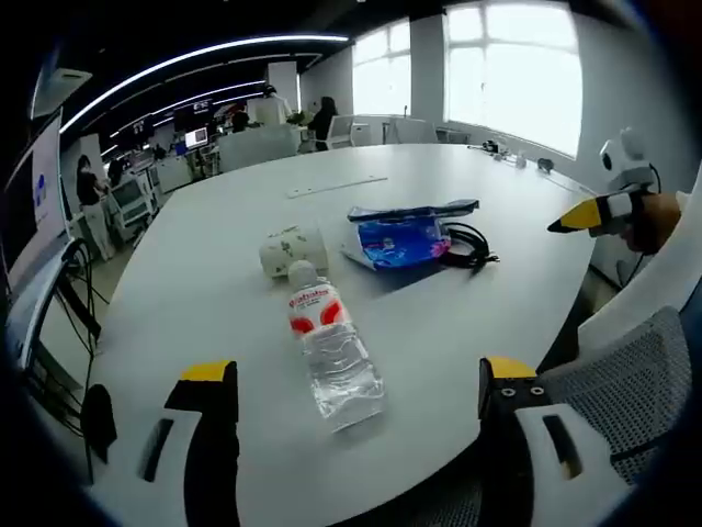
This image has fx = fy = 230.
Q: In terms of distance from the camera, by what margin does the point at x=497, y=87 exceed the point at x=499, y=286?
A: approx. 134.1 cm
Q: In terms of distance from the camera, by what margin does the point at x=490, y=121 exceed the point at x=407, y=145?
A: approx. 70.3 cm
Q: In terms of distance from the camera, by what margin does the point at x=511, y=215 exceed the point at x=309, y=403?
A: approx. 29.0 cm
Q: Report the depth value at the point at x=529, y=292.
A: approx. 25.7 cm
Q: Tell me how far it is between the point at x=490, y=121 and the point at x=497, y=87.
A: approx. 43.7 cm
